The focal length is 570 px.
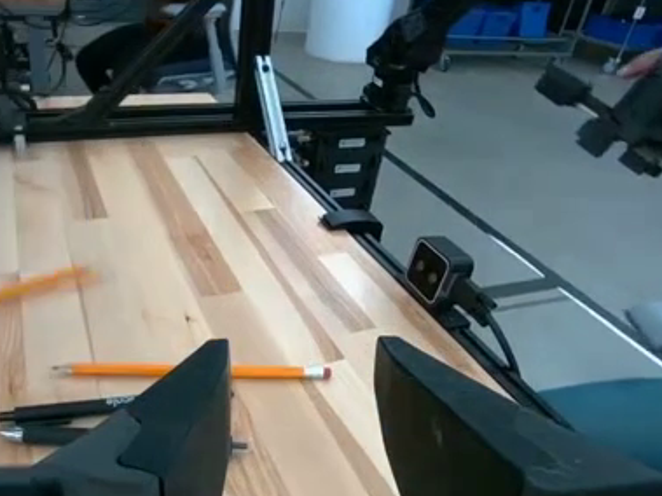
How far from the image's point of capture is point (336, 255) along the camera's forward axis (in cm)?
55.8

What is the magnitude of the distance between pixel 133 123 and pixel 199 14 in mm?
163

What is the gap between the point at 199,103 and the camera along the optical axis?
822 mm

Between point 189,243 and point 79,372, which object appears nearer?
point 79,372

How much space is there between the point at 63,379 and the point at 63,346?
0.110 ft

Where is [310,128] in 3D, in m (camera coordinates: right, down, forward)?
(-0.034, -0.178, 0.856)

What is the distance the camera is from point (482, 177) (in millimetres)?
3017

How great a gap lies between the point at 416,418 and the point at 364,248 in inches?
19.31

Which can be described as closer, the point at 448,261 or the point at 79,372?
the point at 79,372

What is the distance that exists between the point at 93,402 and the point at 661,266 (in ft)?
8.586

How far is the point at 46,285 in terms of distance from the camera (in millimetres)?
438

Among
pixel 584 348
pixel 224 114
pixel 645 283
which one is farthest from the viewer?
pixel 645 283

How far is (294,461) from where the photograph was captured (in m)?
0.338

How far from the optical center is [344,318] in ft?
1.550

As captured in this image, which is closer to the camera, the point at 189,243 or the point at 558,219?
the point at 189,243

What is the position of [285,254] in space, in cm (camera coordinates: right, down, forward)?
(-4.5, 0.6, 54.5)

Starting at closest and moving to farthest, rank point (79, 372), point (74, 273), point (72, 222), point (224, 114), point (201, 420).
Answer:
point (201, 420) → point (79, 372) → point (74, 273) → point (72, 222) → point (224, 114)

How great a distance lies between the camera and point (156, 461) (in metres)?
0.059

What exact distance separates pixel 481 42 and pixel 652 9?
4.618 feet

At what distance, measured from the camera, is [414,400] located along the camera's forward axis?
3.48 inches

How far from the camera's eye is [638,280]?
235.3 cm

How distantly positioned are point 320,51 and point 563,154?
1.789 m

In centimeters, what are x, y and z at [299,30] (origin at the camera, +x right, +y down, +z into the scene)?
(-25.4, -168.2, 443.8)
